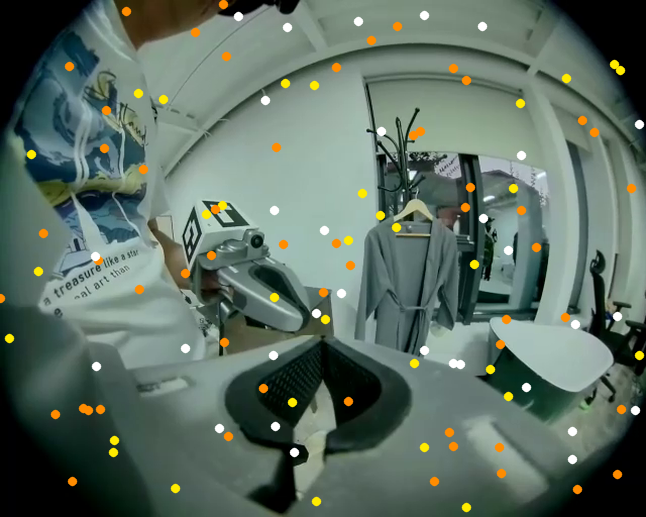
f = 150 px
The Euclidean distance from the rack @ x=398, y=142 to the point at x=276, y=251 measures 113.1 centimetres.
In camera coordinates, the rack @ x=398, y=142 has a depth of 67.4 centimetres.
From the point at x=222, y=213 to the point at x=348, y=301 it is 102.4 centimetres.
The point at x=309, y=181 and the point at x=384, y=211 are 60.1 centimetres apart.
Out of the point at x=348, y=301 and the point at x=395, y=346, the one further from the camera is the point at x=348, y=301.
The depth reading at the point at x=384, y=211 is 108.2 centimetres.
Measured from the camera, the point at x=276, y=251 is 121.8 centimetres away.
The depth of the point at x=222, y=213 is 16.2 centimetres.
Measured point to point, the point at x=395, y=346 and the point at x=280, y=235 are 107.4 centimetres apart.
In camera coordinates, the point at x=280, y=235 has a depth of 118.8 centimetres.
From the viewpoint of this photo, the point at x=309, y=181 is 105.2 centimetres away.
